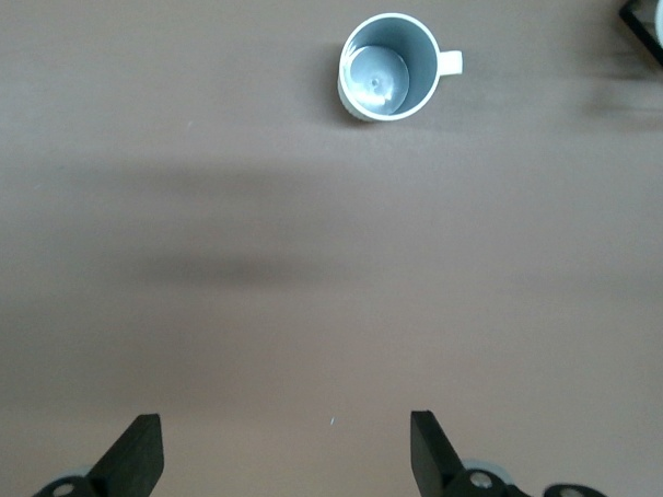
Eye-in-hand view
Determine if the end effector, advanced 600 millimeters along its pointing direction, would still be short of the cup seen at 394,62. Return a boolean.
False
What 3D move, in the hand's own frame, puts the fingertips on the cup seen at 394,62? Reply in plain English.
In the gripper frame, the offset from the fingertips to the cup seen at 394,62 is 9.2 centimeters right, 22.9 centimeters up and 28.4 centimeters forward.
